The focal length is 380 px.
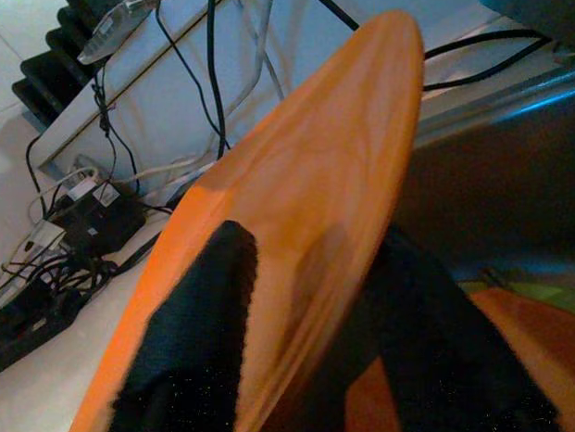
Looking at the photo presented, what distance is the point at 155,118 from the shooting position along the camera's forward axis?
55.2cm

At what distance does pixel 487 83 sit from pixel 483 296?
0.608ft

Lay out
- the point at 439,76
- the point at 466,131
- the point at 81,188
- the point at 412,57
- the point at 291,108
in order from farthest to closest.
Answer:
the point at 81,188, the point at 439,76, the point at 466,131, the point at 291,108, the point at 412,57

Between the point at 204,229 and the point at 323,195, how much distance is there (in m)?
0.144

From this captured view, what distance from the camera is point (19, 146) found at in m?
0.754

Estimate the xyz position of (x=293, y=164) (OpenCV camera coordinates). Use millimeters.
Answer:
(2, -23, 165)

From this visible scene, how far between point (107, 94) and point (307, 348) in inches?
21.91

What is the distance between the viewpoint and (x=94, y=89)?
1.693 ft

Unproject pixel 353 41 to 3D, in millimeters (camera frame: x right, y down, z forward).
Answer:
(27, -71, 150)

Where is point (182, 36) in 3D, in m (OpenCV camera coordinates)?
(-0.126, -0.216, 0.441)

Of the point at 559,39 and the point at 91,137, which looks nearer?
the point at 559,39

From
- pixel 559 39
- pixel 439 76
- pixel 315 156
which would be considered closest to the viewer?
pixel 315 156

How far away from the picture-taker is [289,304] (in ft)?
0.332

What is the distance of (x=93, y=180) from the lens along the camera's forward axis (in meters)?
0.660

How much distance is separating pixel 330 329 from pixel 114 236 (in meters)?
0.658

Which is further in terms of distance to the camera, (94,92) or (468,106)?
(94,92)

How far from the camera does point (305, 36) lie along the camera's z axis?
38.8cm

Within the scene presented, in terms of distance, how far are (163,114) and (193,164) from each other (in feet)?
0.288

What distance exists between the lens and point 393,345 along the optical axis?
7.2 centimetres

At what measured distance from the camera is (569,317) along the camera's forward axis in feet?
0.896

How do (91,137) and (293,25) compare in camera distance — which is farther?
(91,137)

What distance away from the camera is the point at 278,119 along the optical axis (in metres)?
0.218

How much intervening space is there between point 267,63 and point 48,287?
0.450 meters
